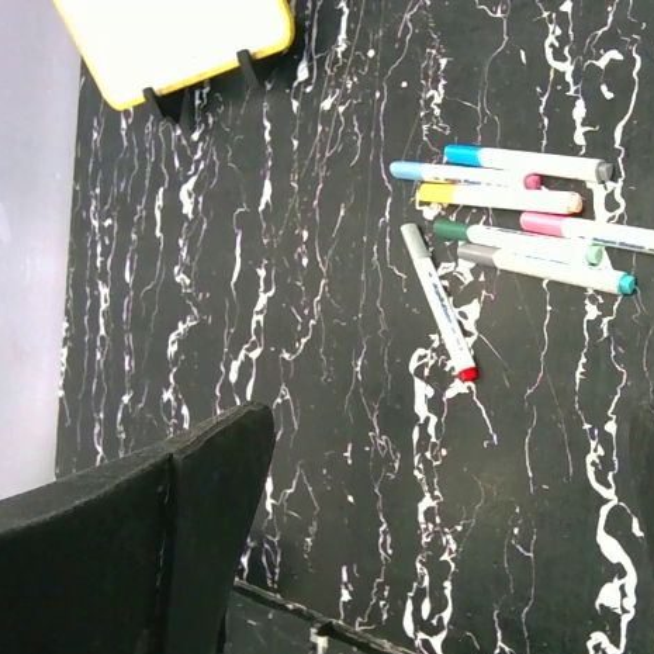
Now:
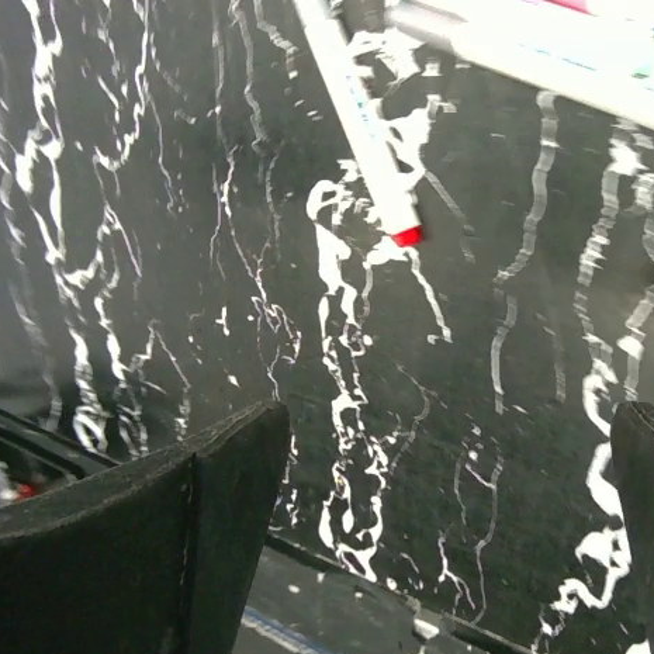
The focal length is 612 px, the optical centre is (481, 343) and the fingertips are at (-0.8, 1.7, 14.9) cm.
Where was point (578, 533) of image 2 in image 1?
[595, 586]
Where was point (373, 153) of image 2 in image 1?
[449, 327]
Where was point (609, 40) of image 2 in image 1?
[573, 248]
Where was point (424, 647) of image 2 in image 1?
out of view
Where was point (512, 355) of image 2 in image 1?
[538, 447]
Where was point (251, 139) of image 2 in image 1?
[378, 330]
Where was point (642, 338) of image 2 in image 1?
[616, 420]
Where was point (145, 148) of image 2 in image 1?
[313, 344]
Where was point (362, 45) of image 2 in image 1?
[443, 269]
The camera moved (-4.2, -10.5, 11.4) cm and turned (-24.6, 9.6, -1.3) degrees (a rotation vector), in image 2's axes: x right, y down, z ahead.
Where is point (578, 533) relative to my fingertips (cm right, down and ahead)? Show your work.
Match in image 1: (595, 586)
Lens distortion: small
Corrected for the turn = (595, 586) rotated by (24.6, -9.6, 1.3) degrees = (483, 311)
Shift in y = 311 − 533 = -222 px
Pixels from centre = 311 − 343 = -32 px
Depth = (focal length × move down − pixels from centre × move ahead) ÷ shift = (612 × (-10.5) − (-32) × 11.4) ÷ (-222) = (-6426 − (-364.8)) ÷ (-222) = -6061.2 ÷ (-222) = 27.3 cm
Right of the camera = (x − centre x) × depth ÷ focal length = (578 − 481) × 27.3 ÷ 612 = 4.3 cm
Down from the camera = (y − centre y) × depth ÷ focal length = (533 − 343) × 27.3 ÷ 612 = 8.5 cm
From the fingertips = (right, down, depth) − fingertips = (4.3, 8.5, 27.3) − (-0.8, 1.7, 14.9) = (5.1, 6.8, 12.4) cm
Is that point where the fingertips would close? no
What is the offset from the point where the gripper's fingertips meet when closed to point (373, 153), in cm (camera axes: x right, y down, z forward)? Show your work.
Match in image 1: (449, 327)
Lens distortion: small
Corrected for the turn = (449, 327) rotated by (24.6, -9.6, 1.3) degrees = (336, 36)
Shift in y = 36 − 153 = -117 px
Pixels from centre = 36 − 343 = -307 px
Depth = (focal length × move down − pixels from centre × move ahead) ÷ shift = (612 × (-10.5) − (-307) × 11.4) ÷ (-117) = (-6426 − (-3499.8)) ÷ (-117) = -2926.2 ÷ (-117) = 25.0 cm
Right of the camera = (x − centre x) × depth ÷ focal length = (373 − 481) × 25.0 ÷ 612 = -4.4 cm
Down from the camera = (y − centre y) × depth ÷ focal length = (153 − 343) × 25.0 ÷ 612 = -7.8 cm
From the fingertips = (right, down, depth) − fingertips = (-4.4, -7.8, 25.0) − (-0.8, 1.7, 14.9) = (-3.6, -9.5, 10.1) cm
Is that point where the fingertips would close? no
